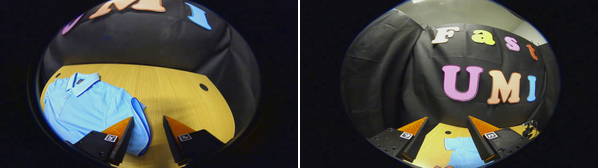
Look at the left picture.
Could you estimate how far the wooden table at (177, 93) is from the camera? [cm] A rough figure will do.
The depth is 22 cm.

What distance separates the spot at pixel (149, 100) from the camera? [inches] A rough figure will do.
7 in.

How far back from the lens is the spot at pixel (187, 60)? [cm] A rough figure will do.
The spot at pixel (187, 60) sits about 34 cm away.

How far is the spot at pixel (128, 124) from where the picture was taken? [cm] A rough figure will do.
Depth: 11 cm.

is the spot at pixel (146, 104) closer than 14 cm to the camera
No

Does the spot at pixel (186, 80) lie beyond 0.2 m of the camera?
Yes

